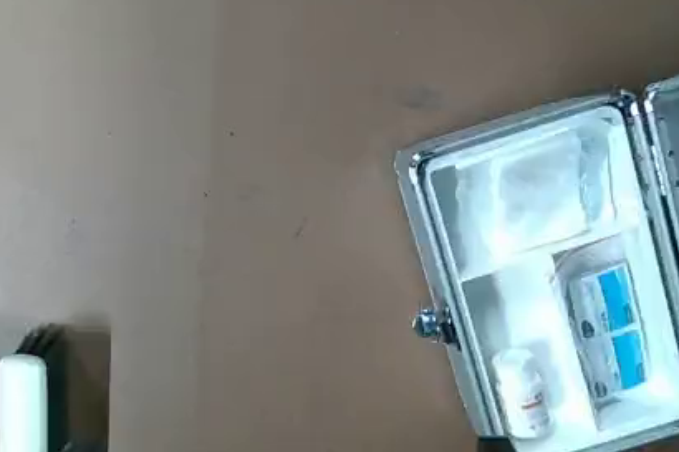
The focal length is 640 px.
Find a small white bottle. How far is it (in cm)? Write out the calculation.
Pixel: (519, 381)
Edges: (512, 348), (532, 437)
Span in the image = √((532 − 512)² + (437 − 348)²) = 91 px
Actual span ≈ 6.6 cm
Depth = focal length × actual span / span in the image = 640 × 6.6 / 91 = 46.4 cm
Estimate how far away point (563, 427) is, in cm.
47.0
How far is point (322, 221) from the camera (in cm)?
55.4
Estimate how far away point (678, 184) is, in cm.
43.3
